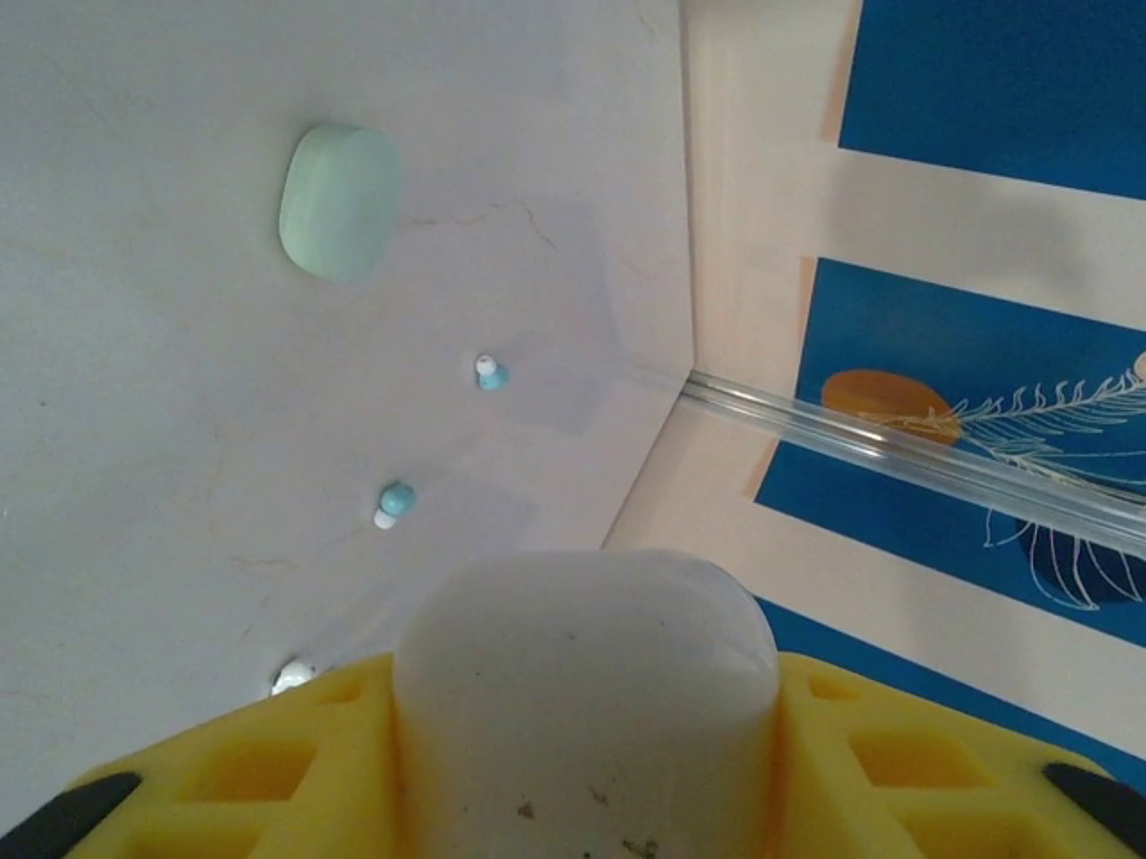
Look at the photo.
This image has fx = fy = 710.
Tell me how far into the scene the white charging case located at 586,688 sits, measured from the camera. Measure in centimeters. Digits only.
7.3
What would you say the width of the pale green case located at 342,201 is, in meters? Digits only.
0.043
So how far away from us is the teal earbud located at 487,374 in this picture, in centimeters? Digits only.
43.0
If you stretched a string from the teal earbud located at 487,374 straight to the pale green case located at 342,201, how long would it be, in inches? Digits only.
7.2
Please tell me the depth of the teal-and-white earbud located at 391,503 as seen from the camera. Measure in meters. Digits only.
0.381
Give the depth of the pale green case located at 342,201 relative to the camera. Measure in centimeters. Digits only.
25.9
